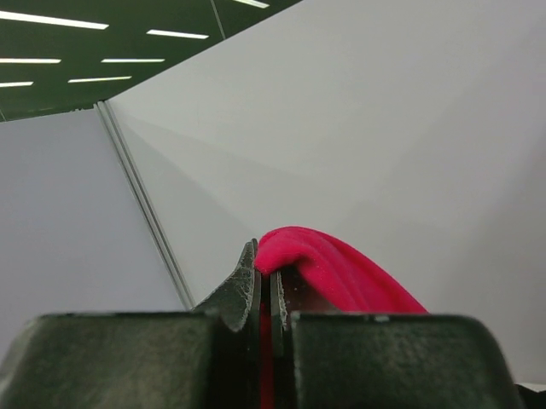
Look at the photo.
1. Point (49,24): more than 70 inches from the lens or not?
yes
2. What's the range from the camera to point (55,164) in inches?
approximately 33 inches
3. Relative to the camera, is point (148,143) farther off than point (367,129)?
yes
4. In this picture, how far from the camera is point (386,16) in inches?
approximately 23 inches
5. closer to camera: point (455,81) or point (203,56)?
point (455,81)
